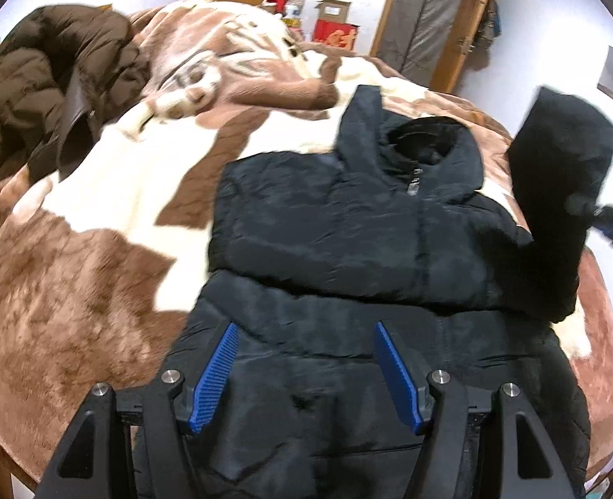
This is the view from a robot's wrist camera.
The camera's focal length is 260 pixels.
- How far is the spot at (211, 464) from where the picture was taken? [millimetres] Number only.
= 108
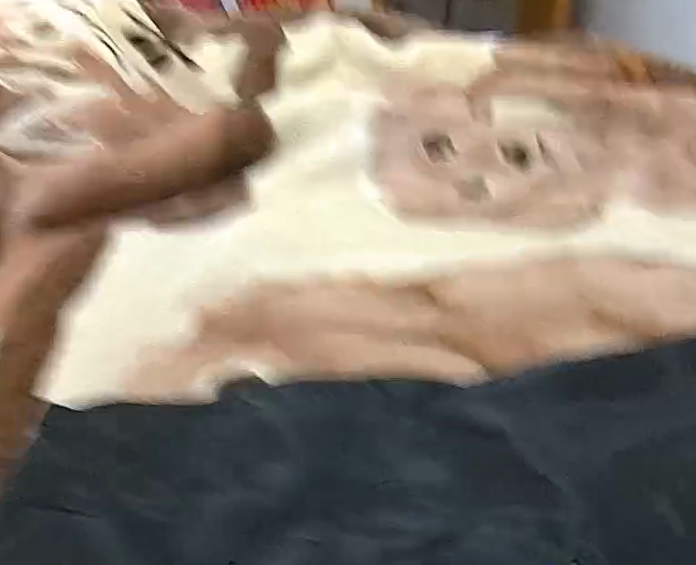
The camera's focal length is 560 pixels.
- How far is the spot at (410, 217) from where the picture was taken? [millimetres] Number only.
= 472
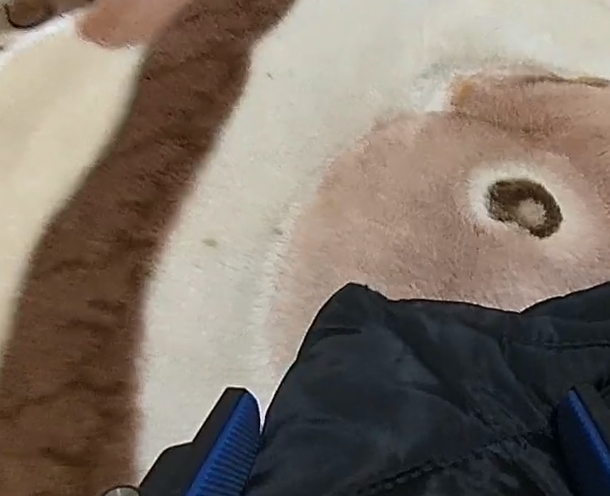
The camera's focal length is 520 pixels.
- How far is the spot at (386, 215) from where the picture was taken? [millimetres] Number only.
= 191
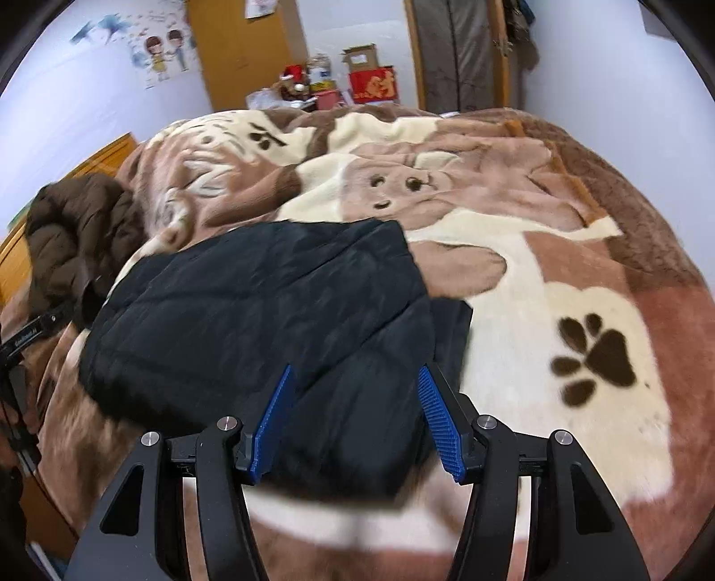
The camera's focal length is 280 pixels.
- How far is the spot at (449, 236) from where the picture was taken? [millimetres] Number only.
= 373
